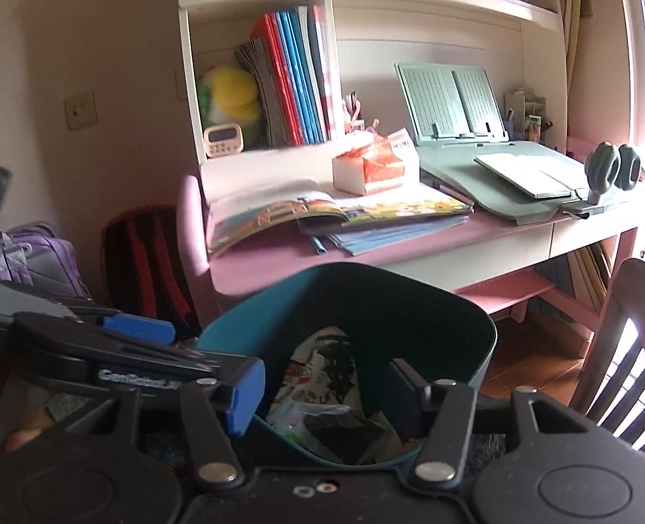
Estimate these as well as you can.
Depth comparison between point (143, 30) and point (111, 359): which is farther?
point (143, 30)
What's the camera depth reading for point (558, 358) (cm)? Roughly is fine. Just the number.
118
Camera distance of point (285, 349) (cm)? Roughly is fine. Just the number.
42
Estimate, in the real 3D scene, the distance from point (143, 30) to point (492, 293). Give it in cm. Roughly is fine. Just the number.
134
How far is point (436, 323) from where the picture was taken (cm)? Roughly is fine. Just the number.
37
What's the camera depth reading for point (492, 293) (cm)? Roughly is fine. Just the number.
120
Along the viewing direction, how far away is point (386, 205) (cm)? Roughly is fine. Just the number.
54
